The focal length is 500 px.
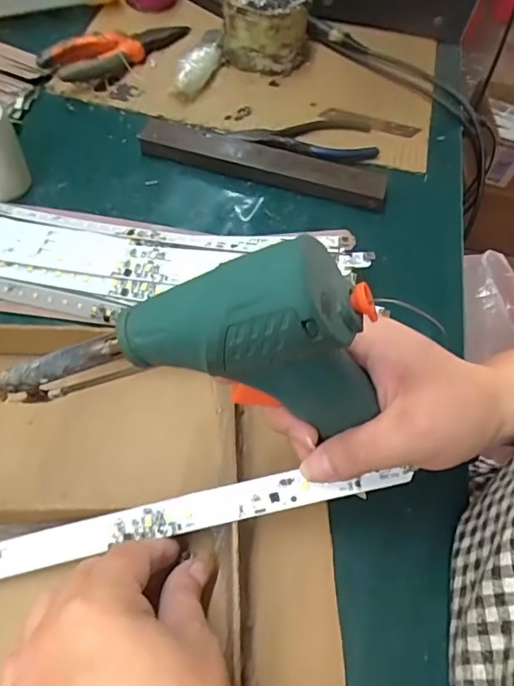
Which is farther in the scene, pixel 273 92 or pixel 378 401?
pixel 273 92

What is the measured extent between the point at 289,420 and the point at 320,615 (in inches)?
4.28

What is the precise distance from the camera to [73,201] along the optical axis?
0.410 meters

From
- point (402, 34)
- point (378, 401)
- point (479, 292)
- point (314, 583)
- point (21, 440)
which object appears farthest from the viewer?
point (479, 292)

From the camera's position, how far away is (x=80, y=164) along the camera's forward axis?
434 millimetres

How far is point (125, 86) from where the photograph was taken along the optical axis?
1.578 ft

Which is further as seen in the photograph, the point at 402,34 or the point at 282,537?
the point at 402,34

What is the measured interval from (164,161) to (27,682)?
0.383 meters

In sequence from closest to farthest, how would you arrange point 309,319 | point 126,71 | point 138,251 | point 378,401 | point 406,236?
point 309,319, point 378,401, point 138,251, point 406,236, point 126,71

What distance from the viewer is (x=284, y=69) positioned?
510 mm

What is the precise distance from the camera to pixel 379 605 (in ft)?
0.884

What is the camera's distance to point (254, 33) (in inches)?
18.65

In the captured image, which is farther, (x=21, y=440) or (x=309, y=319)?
(x=21, y=440)

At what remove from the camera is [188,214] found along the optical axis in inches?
15.92

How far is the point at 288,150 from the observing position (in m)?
0.438

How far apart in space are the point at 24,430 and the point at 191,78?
0.349 metres

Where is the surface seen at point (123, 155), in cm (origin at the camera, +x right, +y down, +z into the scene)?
(-11.9, -16.6, 44.4)

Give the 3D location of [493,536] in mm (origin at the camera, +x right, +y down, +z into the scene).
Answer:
(106, 87, 225)

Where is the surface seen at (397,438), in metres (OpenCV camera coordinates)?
(0.061, 0.041, 0.216)

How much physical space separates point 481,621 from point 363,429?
0.295ft

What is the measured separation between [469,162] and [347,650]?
431mm

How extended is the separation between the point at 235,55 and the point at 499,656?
0.521 m

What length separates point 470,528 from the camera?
253 mm
